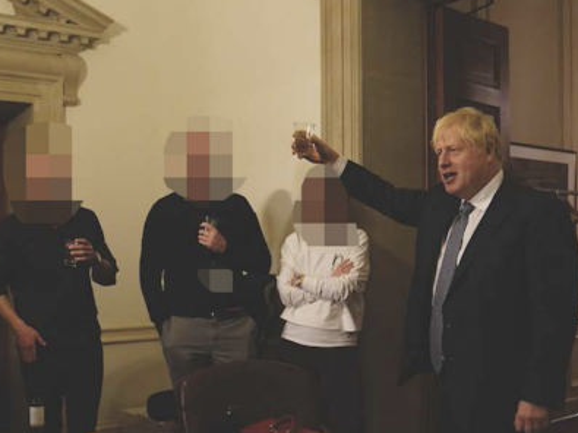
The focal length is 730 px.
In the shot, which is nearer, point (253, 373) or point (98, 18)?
point (253, 373)

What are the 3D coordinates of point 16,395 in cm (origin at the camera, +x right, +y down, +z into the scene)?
(-171, 112, 446)

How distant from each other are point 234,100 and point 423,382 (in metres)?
1.96

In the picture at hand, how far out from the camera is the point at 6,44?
4287 millimetres

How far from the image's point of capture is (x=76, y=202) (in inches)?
125

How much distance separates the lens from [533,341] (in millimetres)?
2151

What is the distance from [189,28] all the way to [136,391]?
7.68ft

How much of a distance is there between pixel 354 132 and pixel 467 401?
1.52m

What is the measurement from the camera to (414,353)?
7.99ft

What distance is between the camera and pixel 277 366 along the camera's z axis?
244cm

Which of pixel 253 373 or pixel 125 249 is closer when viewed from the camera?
pixel 253 373

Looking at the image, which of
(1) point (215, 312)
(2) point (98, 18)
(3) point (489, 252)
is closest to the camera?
(3) point (489, 252)

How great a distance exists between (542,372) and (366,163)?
1.50 metres

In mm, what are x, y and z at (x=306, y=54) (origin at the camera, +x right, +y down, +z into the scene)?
(85, -806, 3745)

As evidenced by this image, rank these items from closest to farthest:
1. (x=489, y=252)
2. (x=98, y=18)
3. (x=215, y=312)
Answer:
(x=489, y=252) < (x=215, y=312) < (x=98, y=18)

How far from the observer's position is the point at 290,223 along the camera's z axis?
3.79m

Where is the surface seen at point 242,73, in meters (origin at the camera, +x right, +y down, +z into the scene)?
(-0.27, -0.81, 4.23)

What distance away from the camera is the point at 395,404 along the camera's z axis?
337cm

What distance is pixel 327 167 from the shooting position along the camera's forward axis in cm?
304

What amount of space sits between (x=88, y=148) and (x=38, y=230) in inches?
63.3

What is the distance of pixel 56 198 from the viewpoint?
2.88m

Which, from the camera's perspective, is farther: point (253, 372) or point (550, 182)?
point (550, 182)

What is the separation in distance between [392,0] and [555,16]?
2.08 metres
